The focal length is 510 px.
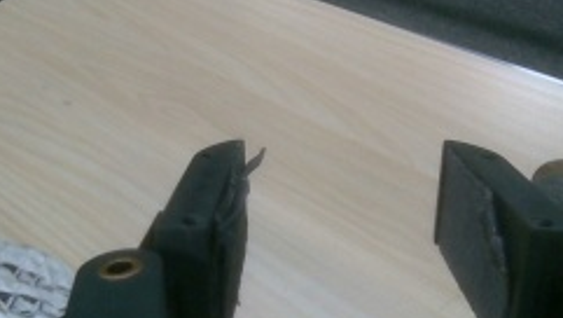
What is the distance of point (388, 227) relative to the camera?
1.023ft

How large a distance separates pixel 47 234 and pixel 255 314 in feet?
0.510

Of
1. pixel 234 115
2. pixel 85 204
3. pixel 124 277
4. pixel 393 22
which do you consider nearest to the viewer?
pixel 124 277

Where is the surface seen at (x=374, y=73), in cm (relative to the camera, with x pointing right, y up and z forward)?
(7.2, 6.6, 38.9)

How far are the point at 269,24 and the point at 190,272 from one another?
1.291ft

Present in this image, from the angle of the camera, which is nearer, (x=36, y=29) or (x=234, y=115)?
(x=234, y=115)

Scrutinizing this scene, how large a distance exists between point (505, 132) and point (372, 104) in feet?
0.307

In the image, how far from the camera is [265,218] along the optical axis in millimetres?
328

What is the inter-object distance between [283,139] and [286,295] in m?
0.115

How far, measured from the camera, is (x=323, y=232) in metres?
0.316

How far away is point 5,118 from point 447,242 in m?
0.415

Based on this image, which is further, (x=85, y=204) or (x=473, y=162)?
(x=85, y=204)

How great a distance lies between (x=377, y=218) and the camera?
0.317 metres

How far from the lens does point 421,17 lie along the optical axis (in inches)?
53.16

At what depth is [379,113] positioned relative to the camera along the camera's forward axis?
14.39 inches

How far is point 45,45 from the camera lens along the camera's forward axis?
1.530 feet

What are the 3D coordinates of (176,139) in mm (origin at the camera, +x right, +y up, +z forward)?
(-77, 15, 379)

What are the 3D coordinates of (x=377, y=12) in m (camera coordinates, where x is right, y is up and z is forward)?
(0.266, 0.405, 1.389)

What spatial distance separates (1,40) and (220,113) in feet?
0.816

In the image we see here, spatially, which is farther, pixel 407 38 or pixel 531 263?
pixel 407 38

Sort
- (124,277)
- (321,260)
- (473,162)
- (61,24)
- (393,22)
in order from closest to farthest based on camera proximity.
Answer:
(124,277), (473,162), (321,260), (61,24), (393,22)

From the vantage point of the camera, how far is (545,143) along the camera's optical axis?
1.084ft

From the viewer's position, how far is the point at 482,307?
0.267ft
